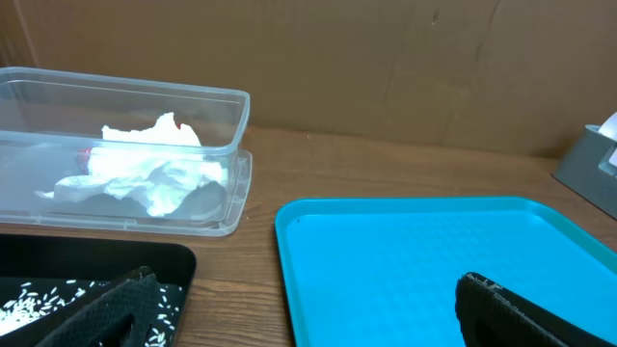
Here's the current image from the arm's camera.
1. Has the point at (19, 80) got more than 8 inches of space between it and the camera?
yes
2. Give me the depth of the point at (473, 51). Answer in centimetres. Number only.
55.2
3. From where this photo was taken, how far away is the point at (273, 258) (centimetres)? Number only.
32.9
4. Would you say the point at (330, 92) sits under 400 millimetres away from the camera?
no
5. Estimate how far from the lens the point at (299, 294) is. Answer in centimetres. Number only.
28.7
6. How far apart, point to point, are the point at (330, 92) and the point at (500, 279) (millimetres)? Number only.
400
